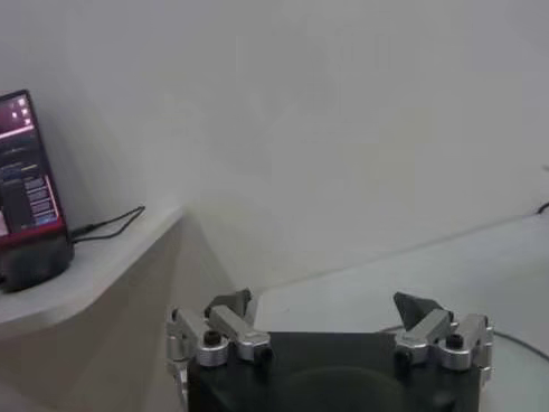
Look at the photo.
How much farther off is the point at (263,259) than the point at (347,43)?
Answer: ~0.120 metres
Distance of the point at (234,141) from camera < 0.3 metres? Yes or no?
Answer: no
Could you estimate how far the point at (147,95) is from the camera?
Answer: ~0.634 metres
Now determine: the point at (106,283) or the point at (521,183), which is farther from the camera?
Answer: the point at (521,183)
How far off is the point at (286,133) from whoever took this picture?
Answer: ~0.626 metres
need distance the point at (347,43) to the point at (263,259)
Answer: ~0.401 metres
